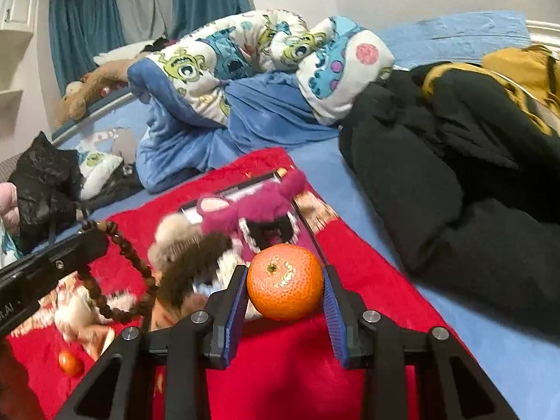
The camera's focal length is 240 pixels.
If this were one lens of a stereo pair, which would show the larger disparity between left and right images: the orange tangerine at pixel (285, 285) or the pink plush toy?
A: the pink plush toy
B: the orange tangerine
B
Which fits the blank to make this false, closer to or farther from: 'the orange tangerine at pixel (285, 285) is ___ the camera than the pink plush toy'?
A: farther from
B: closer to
A
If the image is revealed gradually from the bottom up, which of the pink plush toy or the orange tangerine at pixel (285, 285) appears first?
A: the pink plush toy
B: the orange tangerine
B
